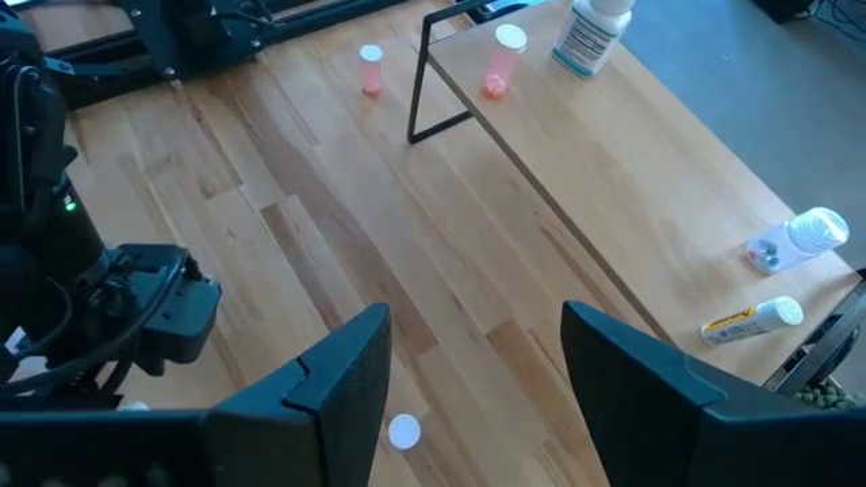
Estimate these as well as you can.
Query: In the camera's view, would moving the gripper a little to the right bring it sideways nearer to the white-capped bottle located at column 807, row 236?
Result: yes
Query: If someone viewed this photo upside down, would the white cap located at column 509, row 33 look higher than the white-capped bottle located at column 807, row 236 to them?
Result: no
Query: Sweeping the white cap located at column 509, row 33 closer to the white-capped bottle located at column 807, row 236: fingers go on which side of the white cap located at column 509, row 33, right or left, in the camera view?
Result: left
Query: Scanning upward from the bottom edge of the image, which of the white cap located at column 509, row 33 or the white-capped bottle located at column 807, row 236 do you hit last?
Result: the white cap
